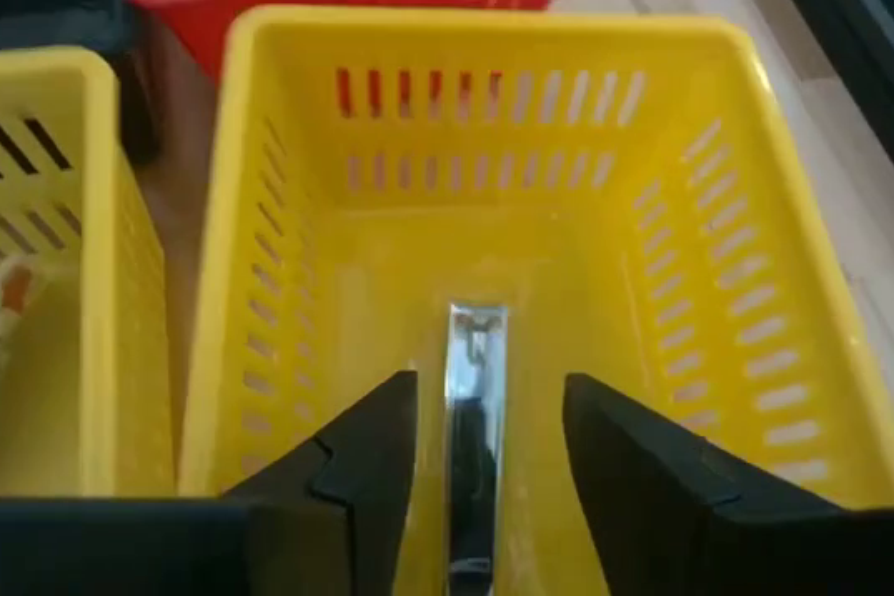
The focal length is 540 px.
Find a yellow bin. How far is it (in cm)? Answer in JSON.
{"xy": [530, 162], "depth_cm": 14.5}
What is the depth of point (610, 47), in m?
0.118
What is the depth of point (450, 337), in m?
0.136
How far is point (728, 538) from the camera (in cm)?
5.3
